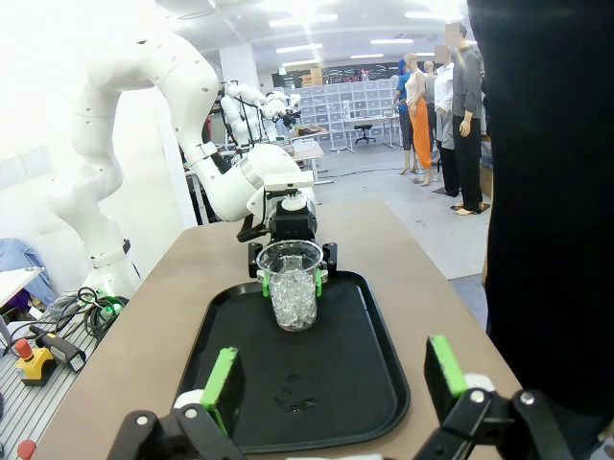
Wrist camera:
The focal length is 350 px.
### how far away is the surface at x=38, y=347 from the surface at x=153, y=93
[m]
1.47

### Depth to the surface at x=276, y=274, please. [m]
0.43

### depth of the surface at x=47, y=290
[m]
1.98

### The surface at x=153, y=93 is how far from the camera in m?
1.67

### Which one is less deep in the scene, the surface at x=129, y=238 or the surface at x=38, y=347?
surface at x=38, y=347

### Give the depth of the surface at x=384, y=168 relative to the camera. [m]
5.21

